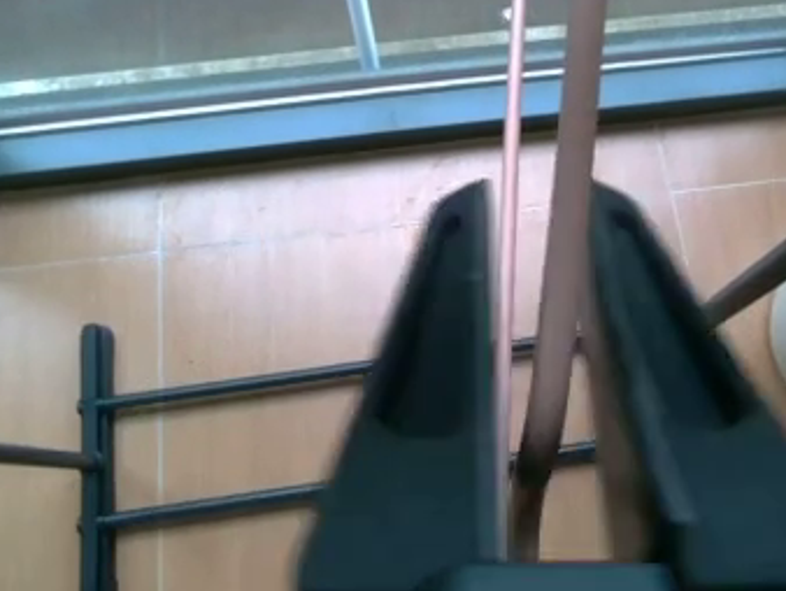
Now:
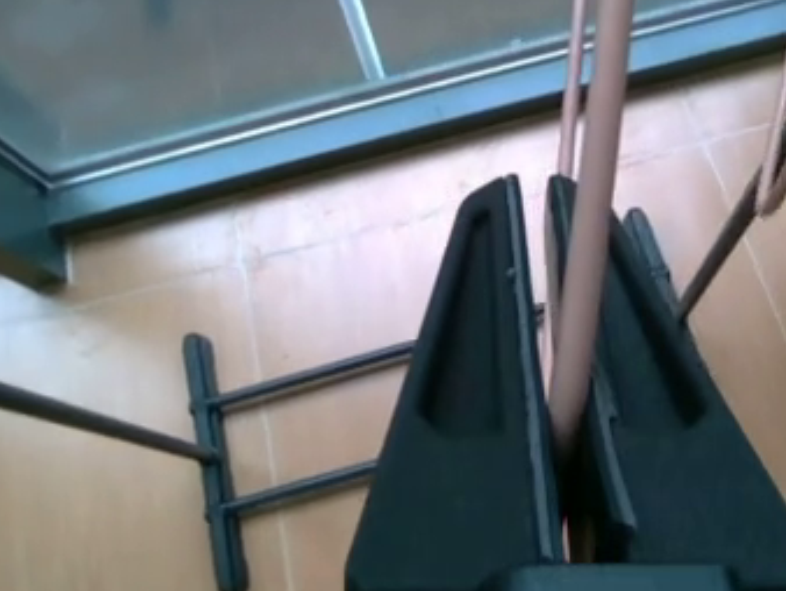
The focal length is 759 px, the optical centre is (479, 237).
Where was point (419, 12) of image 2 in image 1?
[386, 15]
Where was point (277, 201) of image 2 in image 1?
[209, 188]
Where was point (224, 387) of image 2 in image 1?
[120, 388]
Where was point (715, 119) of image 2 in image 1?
[688, 170]
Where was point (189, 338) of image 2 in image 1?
[89, 328]
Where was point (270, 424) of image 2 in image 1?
[165, 435]
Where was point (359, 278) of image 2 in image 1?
[284, 287]
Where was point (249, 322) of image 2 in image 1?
[159, 318]
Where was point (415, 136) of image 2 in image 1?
[367, 141]
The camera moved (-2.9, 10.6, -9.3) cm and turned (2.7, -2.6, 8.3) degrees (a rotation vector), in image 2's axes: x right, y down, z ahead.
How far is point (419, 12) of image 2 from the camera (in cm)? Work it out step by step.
In image 1: (386, 15)
Lens distortion: small
Without the rotation = (386, 15) rotated by (-2.7, 2.6, -8.3) degrees = (394, 67)
Parallax in y = 67 − 12 = 55 px
Pixels from centre = 67 − 237 = -170 px
Depth = (focal length × move down − pixels from centre × move ahead) ÷ parallax = (759 × 10.6 − (-170) × (-9.3)) ÷ 55 = (8045.4 − 1581) ÷ 55 = 6464.4 ÷ 55 = 117.5 cm
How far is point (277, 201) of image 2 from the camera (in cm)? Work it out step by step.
In image 1: (209, 188)
Lens distortion: small
Without the rotation = (209, 188) rotated by (-2.7, 2.6, -8.3) degrees = (246, 261)
Parallax in y = 261 − 201 = 60 px
Pixels from centre = 261 − 237 = 24 px
Depth = (focal length × move down − pixels from centre × move ahead) ÷ parallax = (759 × 10.6 − 24 × (-9.3)) ÷ 60 = (8045.4 − (-223.2)) ÷ 60 = 8268.6 ÷ 60 = 137.8 cm
